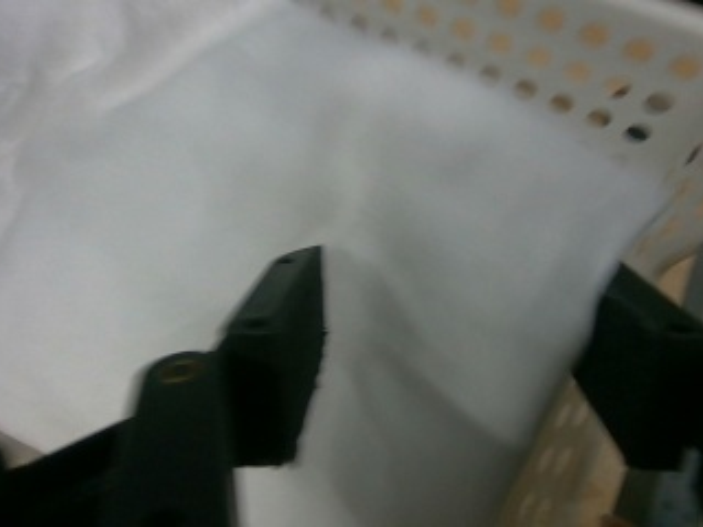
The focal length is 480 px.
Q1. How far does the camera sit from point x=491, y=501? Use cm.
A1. roughly 14.5 centimetres

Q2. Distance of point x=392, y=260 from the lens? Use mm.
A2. roughly 179 millimetres

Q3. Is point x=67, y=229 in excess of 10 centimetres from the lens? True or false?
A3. true

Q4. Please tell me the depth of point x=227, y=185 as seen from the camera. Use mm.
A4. roughly 205 millimetres

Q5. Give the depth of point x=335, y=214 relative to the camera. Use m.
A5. roughly 0.192 metres

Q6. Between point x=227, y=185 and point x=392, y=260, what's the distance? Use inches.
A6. roughly 3.1 inches

